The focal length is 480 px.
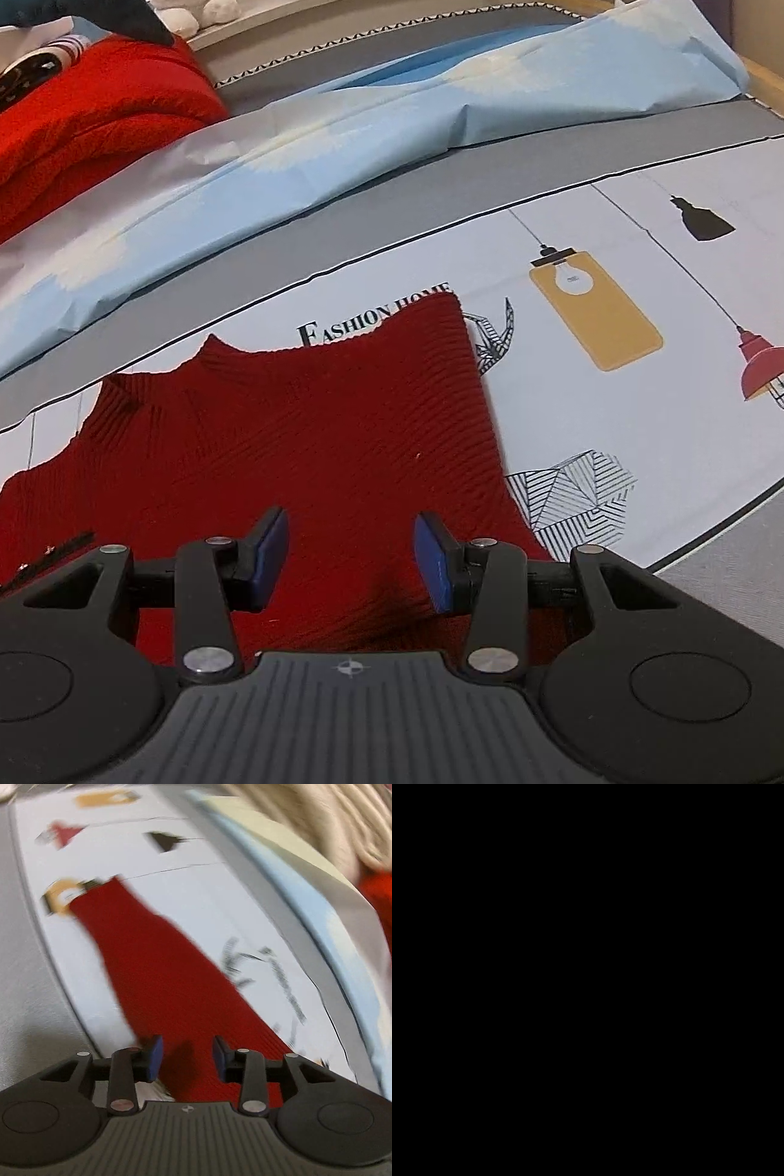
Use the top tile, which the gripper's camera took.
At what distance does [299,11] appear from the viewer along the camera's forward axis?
2.674 feet

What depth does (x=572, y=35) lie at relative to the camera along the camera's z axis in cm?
54.0

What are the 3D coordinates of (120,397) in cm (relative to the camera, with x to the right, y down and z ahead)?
(-22.2, 0.3, 35.0)

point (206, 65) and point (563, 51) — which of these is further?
point (206, 65)

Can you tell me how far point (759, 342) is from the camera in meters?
0.294

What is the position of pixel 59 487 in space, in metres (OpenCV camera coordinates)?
(-0.276, 0.079, 0.328)

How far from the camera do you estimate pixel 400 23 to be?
89.3 centimetres

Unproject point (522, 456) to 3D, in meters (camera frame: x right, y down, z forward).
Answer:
(0.082, 0.040, 0.291)

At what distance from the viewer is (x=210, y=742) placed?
0.129 ft

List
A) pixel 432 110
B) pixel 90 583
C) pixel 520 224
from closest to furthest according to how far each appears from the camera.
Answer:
pixel 90 583
pixel 520 224
pixel 432 110

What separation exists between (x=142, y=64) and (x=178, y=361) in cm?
51.4

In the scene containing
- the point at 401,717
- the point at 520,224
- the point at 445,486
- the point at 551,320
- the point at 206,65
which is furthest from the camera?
the point at 206,65

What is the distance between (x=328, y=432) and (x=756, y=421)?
292mm

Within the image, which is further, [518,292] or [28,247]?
[28,247]

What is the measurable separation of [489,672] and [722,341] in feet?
1.155

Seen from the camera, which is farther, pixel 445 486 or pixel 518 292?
pixel 518 292

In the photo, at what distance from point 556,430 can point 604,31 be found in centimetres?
65.6

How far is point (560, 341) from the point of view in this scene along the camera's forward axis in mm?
333

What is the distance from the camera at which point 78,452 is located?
0.340 meters

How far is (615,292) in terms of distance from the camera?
13.70 inches

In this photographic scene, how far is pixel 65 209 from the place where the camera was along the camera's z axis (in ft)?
1.742

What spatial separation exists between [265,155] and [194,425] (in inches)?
15.89

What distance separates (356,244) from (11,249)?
0.536 meters
